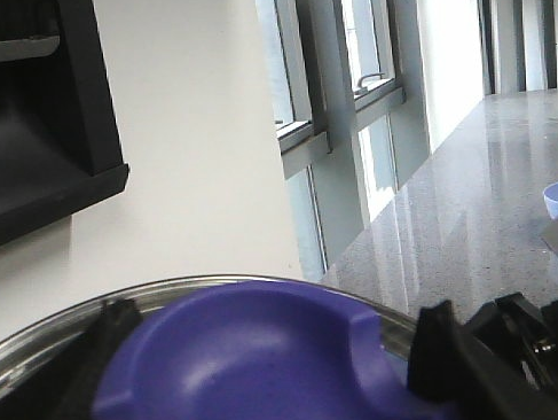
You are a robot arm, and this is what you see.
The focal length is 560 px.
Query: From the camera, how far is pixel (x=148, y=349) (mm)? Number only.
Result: 102
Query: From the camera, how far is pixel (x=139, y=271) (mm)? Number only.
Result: 572
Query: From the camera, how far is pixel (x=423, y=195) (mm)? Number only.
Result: 1281
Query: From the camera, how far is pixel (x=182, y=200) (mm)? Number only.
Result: 630
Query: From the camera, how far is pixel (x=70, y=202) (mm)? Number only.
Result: 421
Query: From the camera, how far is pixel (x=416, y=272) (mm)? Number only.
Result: 918
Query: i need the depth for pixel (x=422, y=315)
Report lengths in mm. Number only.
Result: 109
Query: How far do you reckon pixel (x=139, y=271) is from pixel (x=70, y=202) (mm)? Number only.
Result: 167
